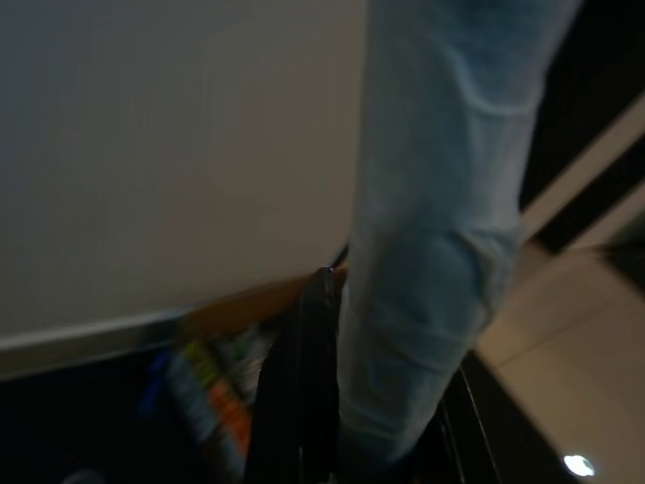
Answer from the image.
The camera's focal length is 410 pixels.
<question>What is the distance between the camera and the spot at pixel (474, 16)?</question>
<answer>44 mm</answer>
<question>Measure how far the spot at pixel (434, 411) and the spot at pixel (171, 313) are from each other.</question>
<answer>614 mm</answer>
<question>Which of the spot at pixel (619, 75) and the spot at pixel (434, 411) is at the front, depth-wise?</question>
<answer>the spot at pixel (434, 411)</answer>
